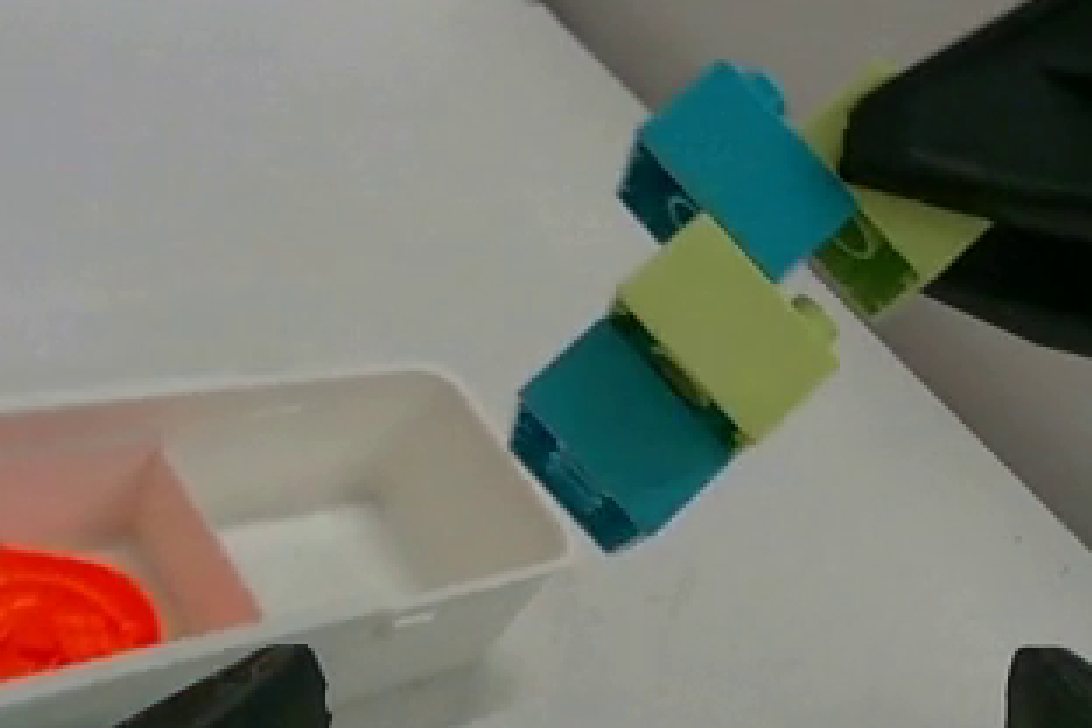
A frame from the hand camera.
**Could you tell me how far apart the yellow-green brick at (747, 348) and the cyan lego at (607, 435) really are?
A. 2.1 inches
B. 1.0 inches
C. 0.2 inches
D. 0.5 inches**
B

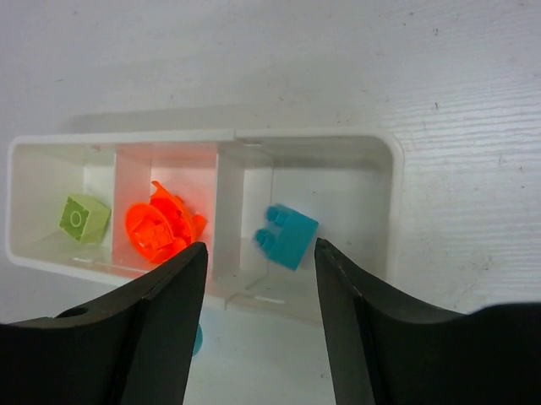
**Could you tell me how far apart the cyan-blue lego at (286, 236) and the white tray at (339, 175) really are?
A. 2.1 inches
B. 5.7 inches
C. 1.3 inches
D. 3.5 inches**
A

